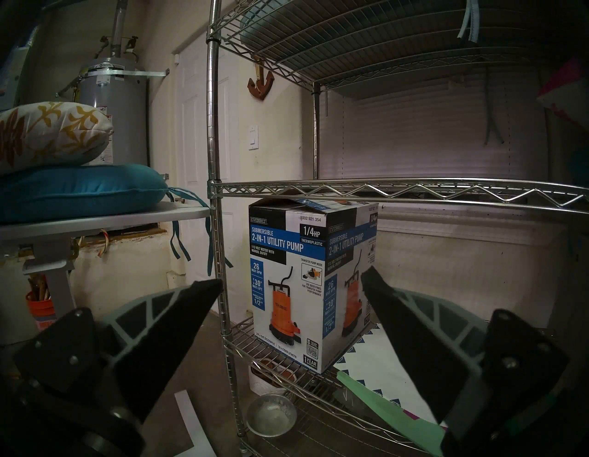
**Question:** how much deeper in the frame is the metal bowl located at (271, 415) than the pump box located at (306, 281)
Options: 29.3cm | 10.5cm | 17.5cm
**Answer:** 29.3cm

**Question:** Please report the distance between the lens and pixel (256, 189).
Options: 172.3cm | 84.0cm | 40.9cm | 353.5cm
**Answer:** 40.9cm

**Question:** Range to pixel (494, 109)?
Options: 55.1cm | 94.7cm
**Answer:** 55.1cm

**Question:** Give the 3D distance separating the metal bowl located at (271, 415) and the pump box located at (306, 281).
Options: 65.4cm | 37.9cm
**Answer:** 65.4cm

**Question:** What's the depth to pixel (283, 27)?
Options: 44.7cm | 215.8cm | 127.7cm | 75.5cm
**Answer:** 44.7cm

**Question:** From where this photo was taken, how far away is pixel (161, 244)?
Options: 302.8cm | 185.3cm
**Answer:** 185.3cm

